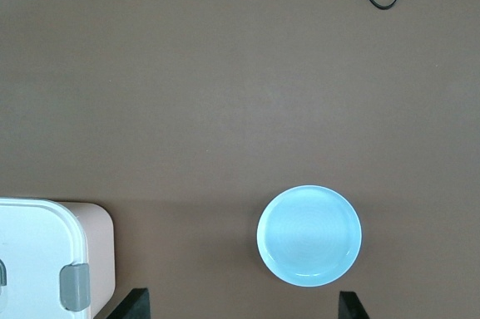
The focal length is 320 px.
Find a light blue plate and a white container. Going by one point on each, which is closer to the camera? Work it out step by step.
Light blue plate: at (309, 234), depth: about 58.3 cm
White container: at (56, 244), depth: about 43.9 cm
Comparison: 43.9 < 58.3
Closer: white container
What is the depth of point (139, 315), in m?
0.138
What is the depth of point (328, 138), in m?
0.572
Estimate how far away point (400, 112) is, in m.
0.564
